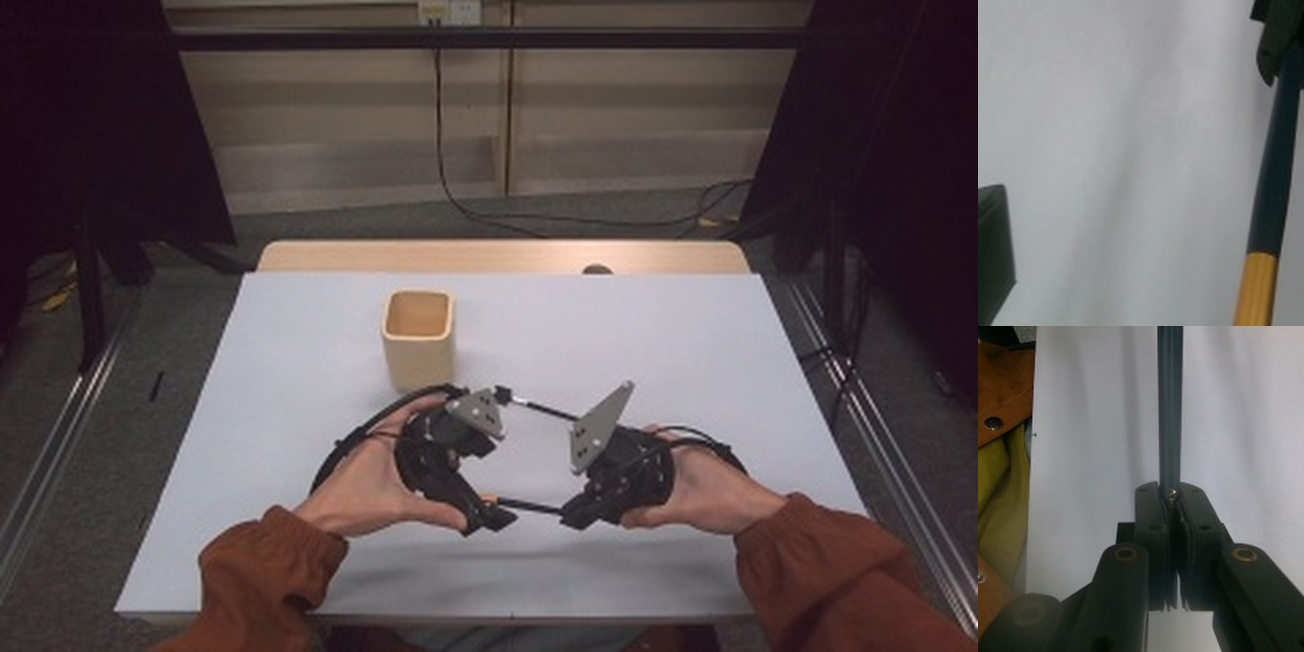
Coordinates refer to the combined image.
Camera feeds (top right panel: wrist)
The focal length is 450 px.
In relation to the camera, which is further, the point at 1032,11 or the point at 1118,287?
the point at 1032,11

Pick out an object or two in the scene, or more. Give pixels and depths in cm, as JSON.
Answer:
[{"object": "long brush", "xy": [1275, 177], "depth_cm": 11.3}]

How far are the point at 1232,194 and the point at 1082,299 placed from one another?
7.6 cm

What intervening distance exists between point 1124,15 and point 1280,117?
121 mm

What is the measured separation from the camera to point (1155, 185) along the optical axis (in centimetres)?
19.1

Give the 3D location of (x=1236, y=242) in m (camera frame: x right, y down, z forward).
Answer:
(0.040, 0.033, 0.185)

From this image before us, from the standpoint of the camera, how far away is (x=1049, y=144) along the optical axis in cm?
19.4

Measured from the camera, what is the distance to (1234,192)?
0.632ft

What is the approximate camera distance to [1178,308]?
0.17 metres

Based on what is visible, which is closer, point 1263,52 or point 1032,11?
point 1263,52

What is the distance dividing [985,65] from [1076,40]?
4.3cm

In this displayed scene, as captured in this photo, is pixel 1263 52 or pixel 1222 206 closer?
pixel 1263 52

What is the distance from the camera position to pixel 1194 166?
0.20 m

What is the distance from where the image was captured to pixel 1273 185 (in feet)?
0.37

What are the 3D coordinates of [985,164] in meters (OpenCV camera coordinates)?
(-0.064, 0.001, 0.188)

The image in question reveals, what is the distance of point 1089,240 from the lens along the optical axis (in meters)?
0.18

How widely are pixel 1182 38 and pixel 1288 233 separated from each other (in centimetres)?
10.4

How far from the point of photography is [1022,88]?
202 mm
